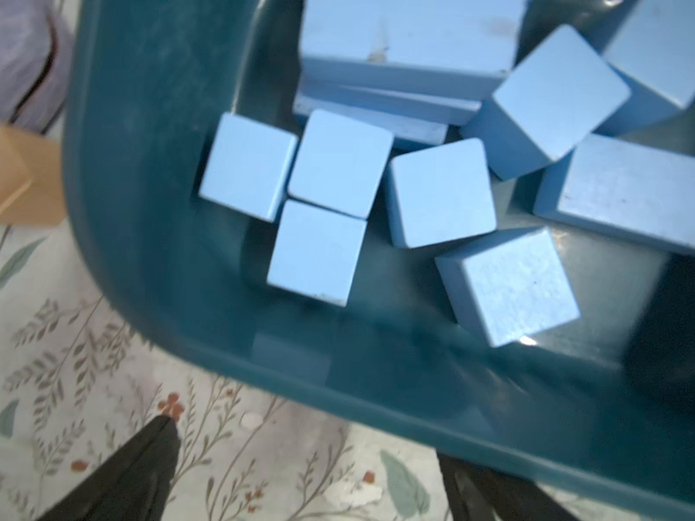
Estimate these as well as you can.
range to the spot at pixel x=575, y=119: 100 mm
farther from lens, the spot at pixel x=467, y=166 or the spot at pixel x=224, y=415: The spot at pixel x=224, y=415
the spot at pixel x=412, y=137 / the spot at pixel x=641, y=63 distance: 68 mm
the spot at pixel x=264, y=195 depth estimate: 105 mm
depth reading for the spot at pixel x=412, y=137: 115 mm
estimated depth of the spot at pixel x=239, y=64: 117 mm
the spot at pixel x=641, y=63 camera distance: 98 mm
